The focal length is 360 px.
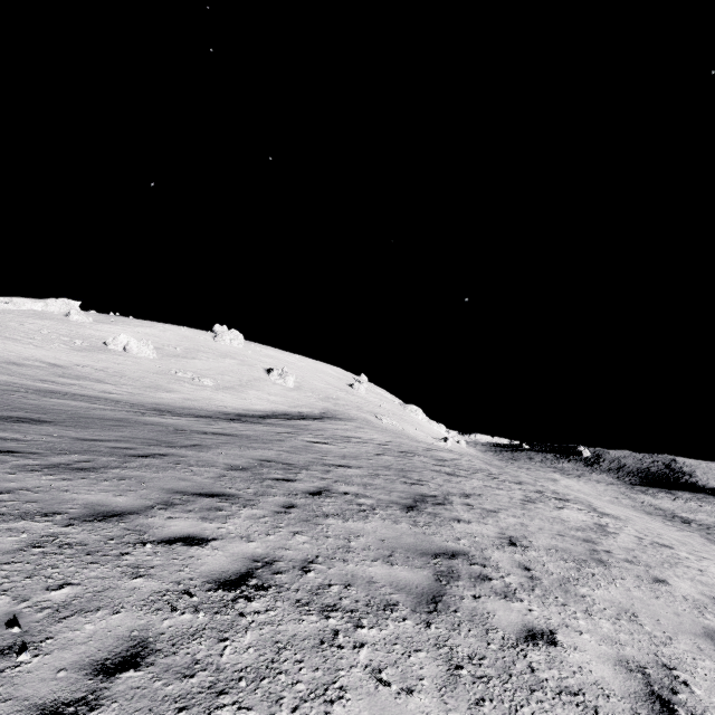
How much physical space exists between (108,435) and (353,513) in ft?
26.6

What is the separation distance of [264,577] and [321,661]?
4.31 ft

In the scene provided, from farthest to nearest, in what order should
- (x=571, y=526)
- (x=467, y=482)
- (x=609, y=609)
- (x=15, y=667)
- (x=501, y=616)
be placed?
(x=467, y=482) → (x=571, y=526) → (x=609, y=609) → (x=501, y=616) → (x=15, y=667)

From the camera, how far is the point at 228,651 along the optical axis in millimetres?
2678

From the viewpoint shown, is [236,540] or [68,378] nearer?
[236,540]

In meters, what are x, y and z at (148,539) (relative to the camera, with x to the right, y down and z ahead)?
(-2.45, 2.12, 4.18)

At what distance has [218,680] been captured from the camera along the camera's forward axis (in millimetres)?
2398

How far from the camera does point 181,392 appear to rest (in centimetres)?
4312

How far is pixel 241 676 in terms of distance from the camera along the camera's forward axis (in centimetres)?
248

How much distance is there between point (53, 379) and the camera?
32.7 metres

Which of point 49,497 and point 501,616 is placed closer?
point 501,616

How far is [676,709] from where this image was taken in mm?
3236

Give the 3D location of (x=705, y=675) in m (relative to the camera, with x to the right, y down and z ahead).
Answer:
(3.80, 3.47, 3.91)

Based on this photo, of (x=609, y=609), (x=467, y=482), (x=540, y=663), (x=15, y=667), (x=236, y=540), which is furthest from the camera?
(x=467, y=482)

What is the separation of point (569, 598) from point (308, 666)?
436 cm

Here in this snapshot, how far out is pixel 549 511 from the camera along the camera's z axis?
12531 millimetres

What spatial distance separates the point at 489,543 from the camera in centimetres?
682

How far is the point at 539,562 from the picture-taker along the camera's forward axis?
6.45 m

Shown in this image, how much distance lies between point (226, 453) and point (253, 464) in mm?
1415

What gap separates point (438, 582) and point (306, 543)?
1824 mm

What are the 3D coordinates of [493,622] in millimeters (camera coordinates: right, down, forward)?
(1487, 2906, 3916)

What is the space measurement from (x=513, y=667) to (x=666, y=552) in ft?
40.5

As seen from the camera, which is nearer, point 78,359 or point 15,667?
point 15,667
